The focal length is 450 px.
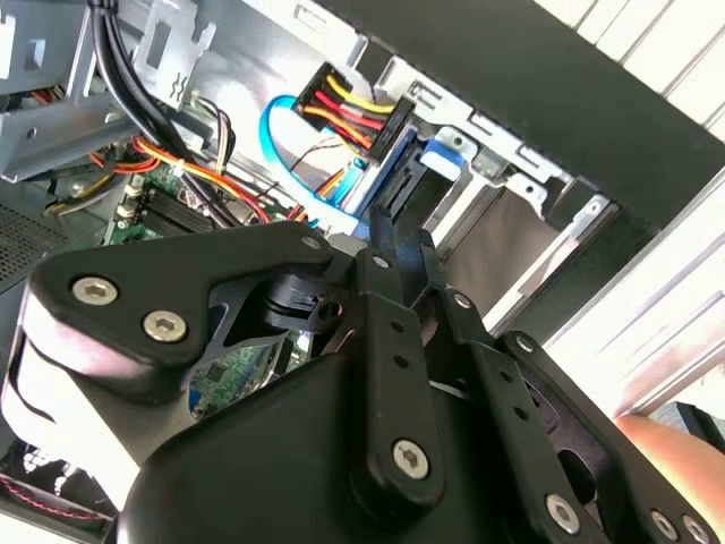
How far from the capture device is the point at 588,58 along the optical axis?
0.146 meters

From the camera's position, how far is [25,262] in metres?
0.309

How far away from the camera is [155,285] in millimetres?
76

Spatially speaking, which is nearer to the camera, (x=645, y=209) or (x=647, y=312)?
(x=645, y=209)

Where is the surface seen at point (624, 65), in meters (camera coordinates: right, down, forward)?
(0.177, -0.137, 0.298)

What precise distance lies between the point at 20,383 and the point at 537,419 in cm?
9.4

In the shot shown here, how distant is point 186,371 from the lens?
68 mm

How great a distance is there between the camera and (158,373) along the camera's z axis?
0.065m

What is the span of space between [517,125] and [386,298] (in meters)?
0.095

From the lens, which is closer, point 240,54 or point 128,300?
point 128,300

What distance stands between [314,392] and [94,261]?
43 mm

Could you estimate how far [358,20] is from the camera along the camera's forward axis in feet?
0.484

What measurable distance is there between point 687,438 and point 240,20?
1.657 feet

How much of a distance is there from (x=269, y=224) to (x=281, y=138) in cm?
25.2

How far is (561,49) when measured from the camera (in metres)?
0.145

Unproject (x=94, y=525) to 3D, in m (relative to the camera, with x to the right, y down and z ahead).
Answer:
(-0.199, 0.191, 0.331)

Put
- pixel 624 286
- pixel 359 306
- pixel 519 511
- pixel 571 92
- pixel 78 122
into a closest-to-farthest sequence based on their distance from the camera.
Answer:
pixel 519 511 < pixel 359 306 < pixel 571 92 < pixel 78 122 < pixel 624 286

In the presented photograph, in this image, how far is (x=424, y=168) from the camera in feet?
0.619

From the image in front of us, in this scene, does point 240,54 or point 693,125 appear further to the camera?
point 240,54

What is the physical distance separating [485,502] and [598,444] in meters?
0.036

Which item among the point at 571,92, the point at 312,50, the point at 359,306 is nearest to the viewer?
the point at 359,306

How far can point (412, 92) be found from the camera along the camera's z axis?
0.159 meters

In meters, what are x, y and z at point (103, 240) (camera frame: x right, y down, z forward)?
(-0.228, -0.025, 0.395)
